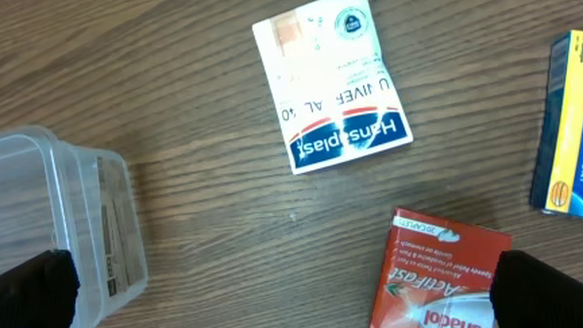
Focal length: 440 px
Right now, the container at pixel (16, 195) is 34.6 centimeters from the gripper tips.
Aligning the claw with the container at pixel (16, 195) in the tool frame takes 21.9 centimeters to the left and 14.1 centimeters down.
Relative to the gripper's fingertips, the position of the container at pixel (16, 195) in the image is higher.
